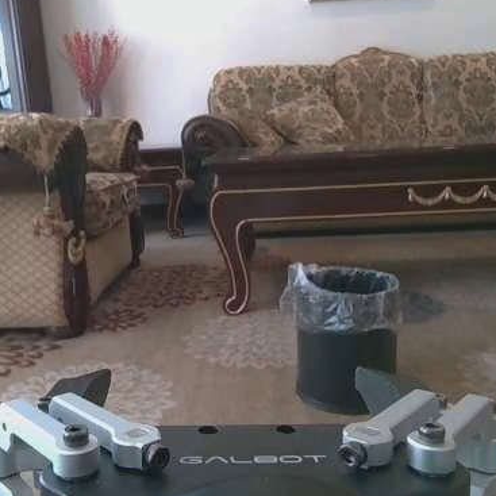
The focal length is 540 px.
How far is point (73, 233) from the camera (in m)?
1.586
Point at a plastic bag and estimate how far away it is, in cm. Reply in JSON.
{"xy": [330, 298], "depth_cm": 106.8}
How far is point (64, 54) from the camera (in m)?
3.600
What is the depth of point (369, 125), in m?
3.228
